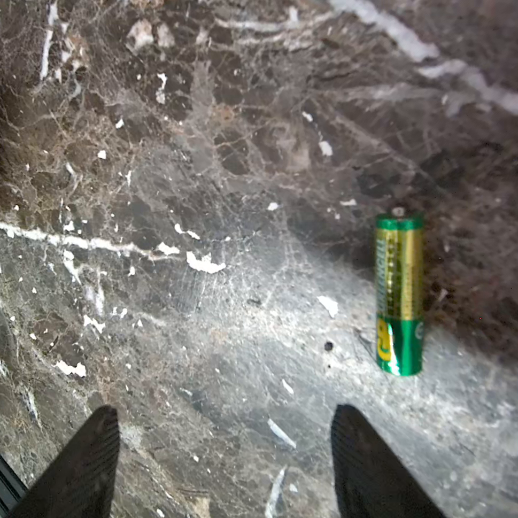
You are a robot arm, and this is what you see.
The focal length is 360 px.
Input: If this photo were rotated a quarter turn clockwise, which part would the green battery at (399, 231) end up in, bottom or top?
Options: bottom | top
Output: bottom
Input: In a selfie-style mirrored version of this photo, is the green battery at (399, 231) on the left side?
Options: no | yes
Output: yes
